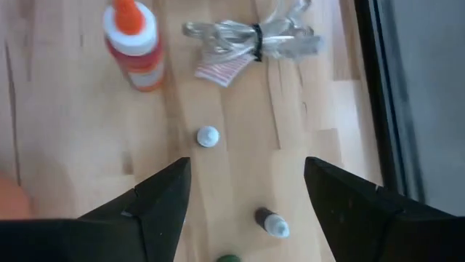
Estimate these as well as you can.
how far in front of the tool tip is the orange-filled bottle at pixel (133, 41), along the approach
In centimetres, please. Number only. 4.3
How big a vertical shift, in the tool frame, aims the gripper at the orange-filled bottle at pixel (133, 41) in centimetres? up by 5.6
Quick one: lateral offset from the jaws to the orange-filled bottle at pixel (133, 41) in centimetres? left by 6.5
